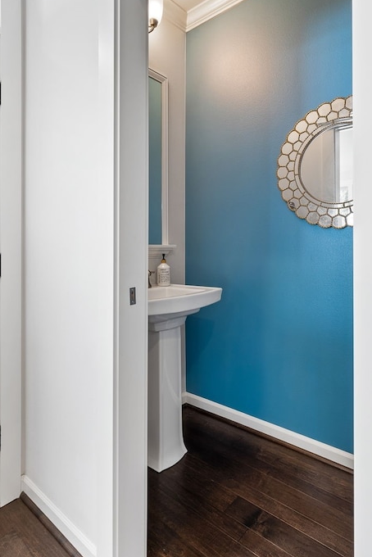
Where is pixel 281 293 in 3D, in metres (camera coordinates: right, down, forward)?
(0.56, 0.08, 2.16)

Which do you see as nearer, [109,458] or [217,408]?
[109,458]

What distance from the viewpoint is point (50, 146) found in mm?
1411

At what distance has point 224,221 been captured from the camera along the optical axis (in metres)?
2.39

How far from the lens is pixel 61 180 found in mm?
1370

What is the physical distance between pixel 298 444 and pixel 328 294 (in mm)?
883

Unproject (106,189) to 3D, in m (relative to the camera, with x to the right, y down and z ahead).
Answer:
(-0.26, -0.29, 1.14)

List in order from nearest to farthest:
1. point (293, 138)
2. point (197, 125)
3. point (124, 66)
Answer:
point (124, 66), point (293, 138), point (197, 125)

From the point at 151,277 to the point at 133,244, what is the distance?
1.18 meters

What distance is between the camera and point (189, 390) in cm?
269

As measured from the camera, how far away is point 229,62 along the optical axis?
2.23 metres

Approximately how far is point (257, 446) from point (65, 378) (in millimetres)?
1302

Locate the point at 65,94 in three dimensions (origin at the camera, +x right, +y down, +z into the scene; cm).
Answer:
(-47, -72, 131)

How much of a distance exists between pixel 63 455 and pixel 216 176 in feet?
5.95

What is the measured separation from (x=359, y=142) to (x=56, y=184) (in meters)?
1.15

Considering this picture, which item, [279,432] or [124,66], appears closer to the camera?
[124,66]

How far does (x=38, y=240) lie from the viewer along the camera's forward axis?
60.2 inches

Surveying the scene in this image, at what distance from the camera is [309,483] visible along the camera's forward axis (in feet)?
6.15

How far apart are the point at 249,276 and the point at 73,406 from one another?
4.35 ft

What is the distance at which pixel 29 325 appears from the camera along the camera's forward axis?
5.38 ft

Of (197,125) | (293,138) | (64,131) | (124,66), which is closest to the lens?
(124,66)

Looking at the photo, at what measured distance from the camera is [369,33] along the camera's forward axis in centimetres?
59

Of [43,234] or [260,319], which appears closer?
[43,234]
